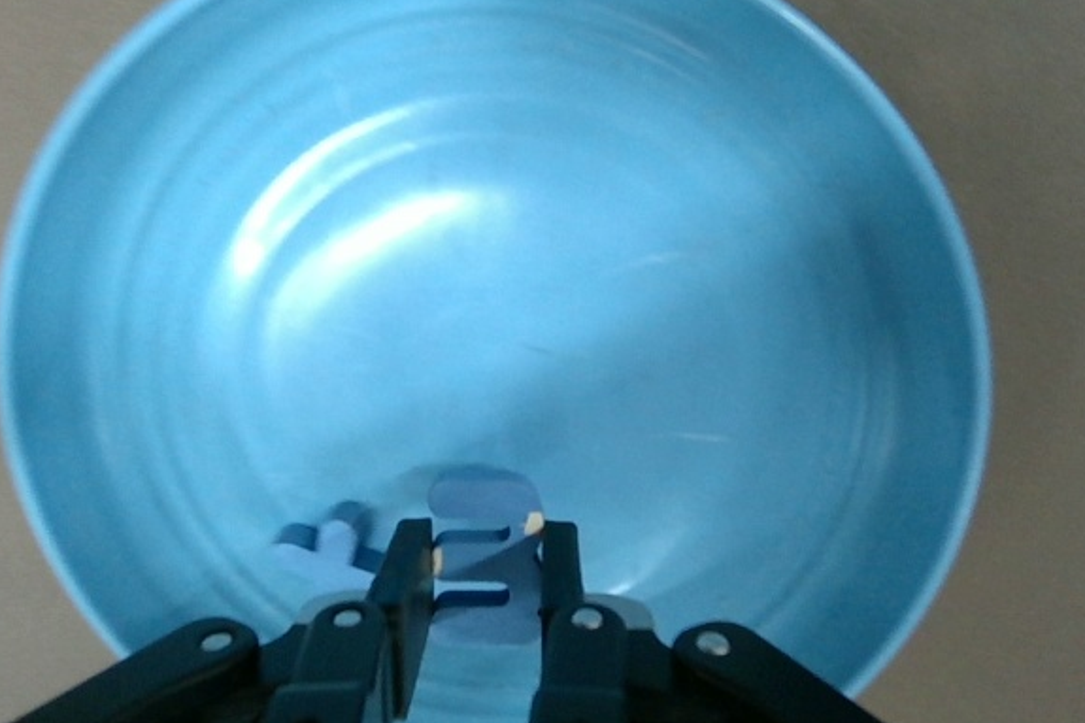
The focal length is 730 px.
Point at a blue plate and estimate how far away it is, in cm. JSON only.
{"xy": [446, 187], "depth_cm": 15.6}
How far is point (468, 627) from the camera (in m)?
0.152
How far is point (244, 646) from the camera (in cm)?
10.9
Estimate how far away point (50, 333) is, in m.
0.153
